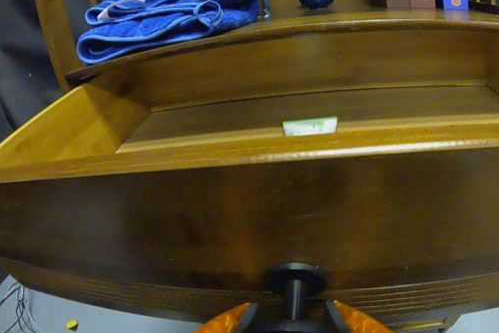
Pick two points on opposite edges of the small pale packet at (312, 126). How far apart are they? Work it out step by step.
Physical size ≈ 5.2 cm
Edge pixels: (283, 129), (336, 124)
Size in pixels = sqrt((336 - 283)^2 + (129 - 124)^2) = 53 px
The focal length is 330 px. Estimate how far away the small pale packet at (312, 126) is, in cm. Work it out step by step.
Depth = focal length * physical size / size in pixels = 330 * 5.2 / 53 = 32.4 cm
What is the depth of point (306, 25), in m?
0.26
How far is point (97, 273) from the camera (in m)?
0.15
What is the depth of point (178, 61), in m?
0.38
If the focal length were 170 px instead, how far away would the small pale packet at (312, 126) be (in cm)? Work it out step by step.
Depth = focal length * physical size / size in pixels = 170 * 5.2 / 53 = 16.7 cm
